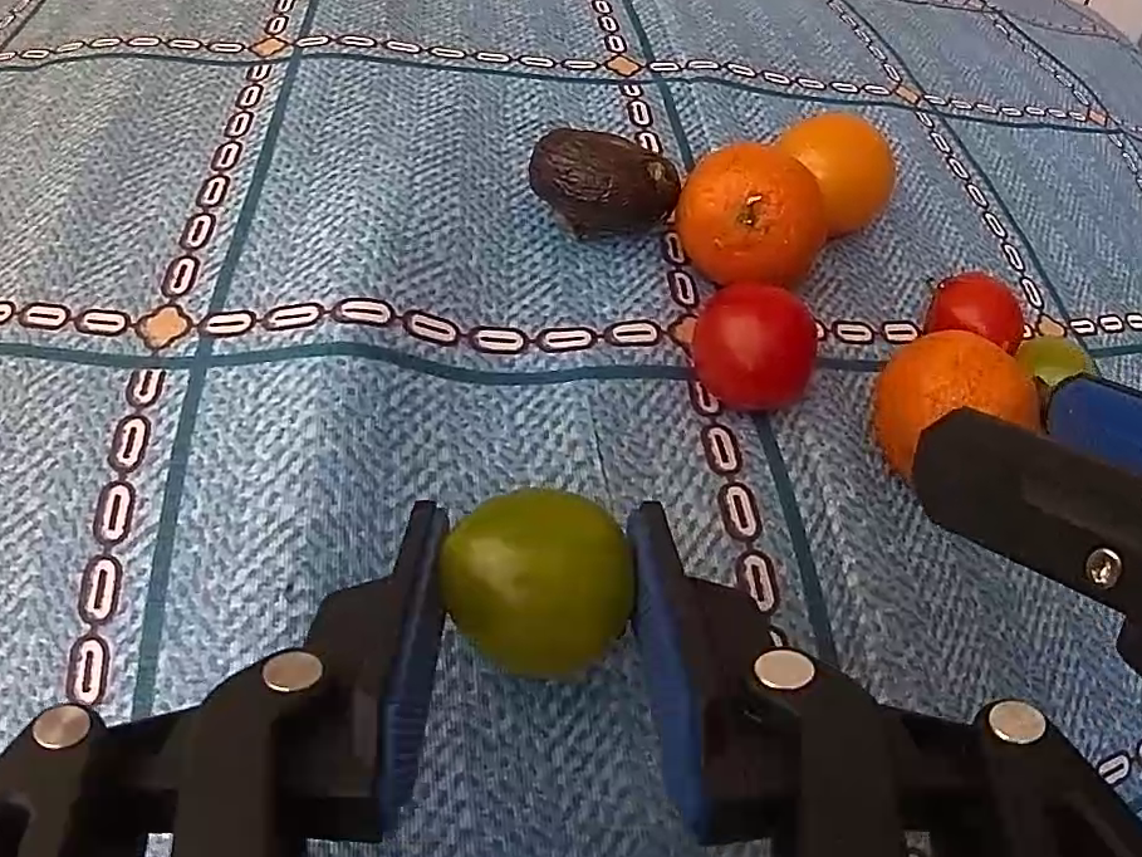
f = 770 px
Question: Would the left-right distance between the red tomato @ (753, 346) and the green fruit @ (537, 578) start shrinking if the red tomato @ (753, 346) rolled toward the left of the picture?
Answer: yes

Question: An arrow drawn on the photo from the red tomato @ (753, 346) to the green fruit @ (537, 578) points which way horizontally, left or right?
Answer: left

Question: Scanning upward from the bottom edge of the image, which of the dark avocado or the red tomato @ (753, 346) do you hit last?
Answer: the dark avocado

Question: Taking the top-left corner as the origin, which would have the maximum y pixel coordinate, the red tomato @ (753, 346) or the dark avocado?
Answer: the red tomato

